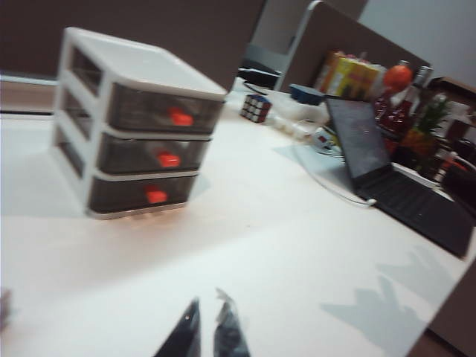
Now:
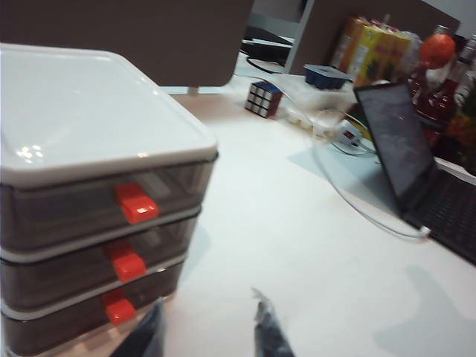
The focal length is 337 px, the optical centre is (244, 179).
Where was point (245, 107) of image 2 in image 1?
[240, 113]
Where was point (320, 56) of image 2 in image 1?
[304, 81]
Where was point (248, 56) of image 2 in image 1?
[244, 81]
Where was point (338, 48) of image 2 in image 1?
[320, 76]
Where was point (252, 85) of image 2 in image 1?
[247, 96]
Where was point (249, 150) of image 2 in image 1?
[242, 140]
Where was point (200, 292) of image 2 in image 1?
[203, 206]
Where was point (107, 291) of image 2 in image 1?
[150, 178]
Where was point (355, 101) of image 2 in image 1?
[329, 114]
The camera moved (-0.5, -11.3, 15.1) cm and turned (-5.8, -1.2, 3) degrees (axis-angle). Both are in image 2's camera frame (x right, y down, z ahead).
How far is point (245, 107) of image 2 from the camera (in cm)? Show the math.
Match in image 1: (240, 113)
Lens distortion: small
Without the rotation = (240, 113) rotated by (5.8, 1.2, -3) degrees = (243, 77)
Disparity in y = 77 - 107 = -30 px
Pixels from centre = 77 - 179 = -102 px
Depth = (focal length * move down - pixels from centre * move ahead) / disparity = (337 * (-11.3) - (-102) * 15.1) / (-30) = (-3808.1 - (-1540.2)) / (-30) = -2267.9 / (-30) = 75.6 cm
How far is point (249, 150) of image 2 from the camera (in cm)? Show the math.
Match in image 1: (242, 140)
Lens distortion: small
Without the rotation = (242, 140) rotated by (5.8, 1.2, -3) degrees = (246, 105)
Disparity in y = 105 - 150 = -45 px
Pixels from centre = 105 - 179 = -74 px
Depth = (focal length * move down - pixels from centre * move ahead) / disparity = (337 * (-11.3) - (-74) * 15.1) / (-45) = (-3808.1 - (-1117.4)) / (-45) = -2690.7 / (-45) = 59.8 cm
